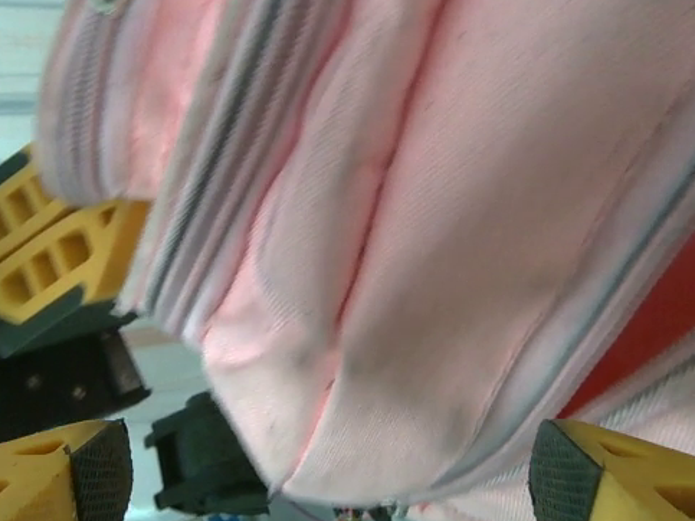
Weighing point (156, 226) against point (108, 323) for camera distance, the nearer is point (156, 226).
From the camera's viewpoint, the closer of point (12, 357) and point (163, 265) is point (163, 265).
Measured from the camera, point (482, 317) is 11.4 centimeters away.
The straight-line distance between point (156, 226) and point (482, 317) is 7.0 centimeters.
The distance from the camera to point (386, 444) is 12.1 centimeters.
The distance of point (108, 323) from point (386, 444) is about 10.3 centimeters.
